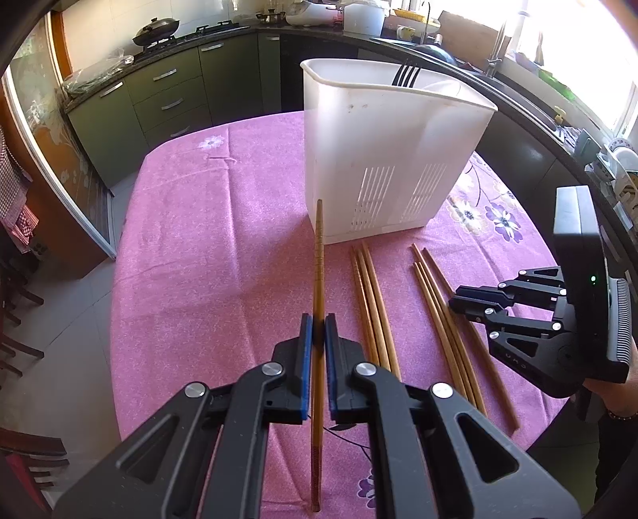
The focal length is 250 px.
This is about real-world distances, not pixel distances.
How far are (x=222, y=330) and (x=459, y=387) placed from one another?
212mm

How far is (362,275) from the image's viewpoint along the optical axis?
0.223m

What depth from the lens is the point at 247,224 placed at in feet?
0.810

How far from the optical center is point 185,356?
0.177m

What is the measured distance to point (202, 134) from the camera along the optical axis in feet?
1.136

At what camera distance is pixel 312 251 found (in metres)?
0.235

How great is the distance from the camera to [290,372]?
8.1cm

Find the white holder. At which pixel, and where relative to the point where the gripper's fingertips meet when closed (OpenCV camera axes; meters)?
(379,160), offset (0.042, -0.103, 0.022)

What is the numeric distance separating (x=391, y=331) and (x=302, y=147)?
0.872ft

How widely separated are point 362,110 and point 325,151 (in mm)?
36

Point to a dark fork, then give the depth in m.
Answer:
[404,74], 0.138 m

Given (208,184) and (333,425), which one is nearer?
(333,425)

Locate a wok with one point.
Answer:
[156, 30]

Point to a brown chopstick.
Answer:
(319,259)

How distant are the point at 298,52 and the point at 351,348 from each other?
4.600 ft

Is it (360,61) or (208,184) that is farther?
(208,184)

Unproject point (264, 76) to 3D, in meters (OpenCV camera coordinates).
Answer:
(-0.354, -1.252, 1.281)

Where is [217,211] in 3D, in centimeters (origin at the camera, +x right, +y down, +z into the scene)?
(-11.1, -5.6, 25.6)

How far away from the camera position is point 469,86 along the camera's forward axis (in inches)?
5.48

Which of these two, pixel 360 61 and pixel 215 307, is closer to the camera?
pixel 360 61

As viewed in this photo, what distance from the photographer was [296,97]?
1.199 metres
